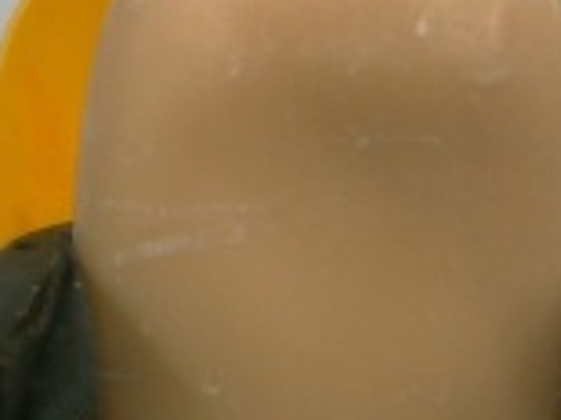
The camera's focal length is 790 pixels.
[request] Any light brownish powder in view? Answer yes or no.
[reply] No.
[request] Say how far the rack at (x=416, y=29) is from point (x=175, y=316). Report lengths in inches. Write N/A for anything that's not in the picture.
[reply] N/A
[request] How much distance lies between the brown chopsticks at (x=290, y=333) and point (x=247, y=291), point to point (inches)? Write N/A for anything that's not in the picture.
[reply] N/A
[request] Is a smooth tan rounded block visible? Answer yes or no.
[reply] Yes.
